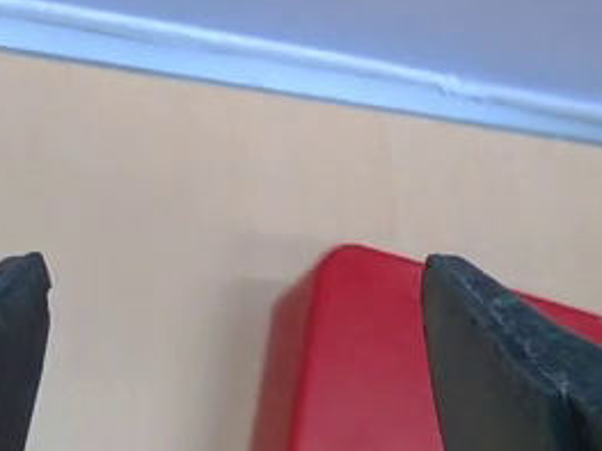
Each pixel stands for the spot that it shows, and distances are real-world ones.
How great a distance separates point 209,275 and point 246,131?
0.098 m

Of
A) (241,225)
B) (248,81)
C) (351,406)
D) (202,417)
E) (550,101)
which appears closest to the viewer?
(351,406)

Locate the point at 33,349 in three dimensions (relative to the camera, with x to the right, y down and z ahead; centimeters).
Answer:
(-4.2, 1.9, 14.1)

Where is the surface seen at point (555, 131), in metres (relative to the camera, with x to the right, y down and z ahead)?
(0.179, -0.067, 0.636)

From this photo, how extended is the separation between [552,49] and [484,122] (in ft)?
0.218

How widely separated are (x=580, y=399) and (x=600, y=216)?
554 mm

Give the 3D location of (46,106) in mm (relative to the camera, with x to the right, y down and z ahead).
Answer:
(-143, -67, 494)

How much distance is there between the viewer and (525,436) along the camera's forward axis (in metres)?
0.094

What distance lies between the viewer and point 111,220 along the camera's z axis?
0.481m

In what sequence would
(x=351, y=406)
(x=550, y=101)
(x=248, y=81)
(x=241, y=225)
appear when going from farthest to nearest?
1. (x=550, y=101)
2. (x=248, y=81)
3. (x=241, y=225)
4. (x=351, y=406)

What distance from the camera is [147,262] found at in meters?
0.479

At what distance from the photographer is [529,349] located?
10.1cm

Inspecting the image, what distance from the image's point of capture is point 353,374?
0.420 metres

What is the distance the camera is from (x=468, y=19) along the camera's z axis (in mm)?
567

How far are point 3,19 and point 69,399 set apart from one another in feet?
0.739

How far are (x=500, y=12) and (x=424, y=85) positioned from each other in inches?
2.98

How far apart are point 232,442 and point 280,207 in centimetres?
13.9

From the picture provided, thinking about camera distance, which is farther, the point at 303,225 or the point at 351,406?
the point at 303,225

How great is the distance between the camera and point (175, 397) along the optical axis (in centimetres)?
45.5

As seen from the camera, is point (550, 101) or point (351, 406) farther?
point (550, 101)

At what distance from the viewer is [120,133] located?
504mm

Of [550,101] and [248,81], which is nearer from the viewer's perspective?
[248,81]

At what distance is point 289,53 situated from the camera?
1.889 ft
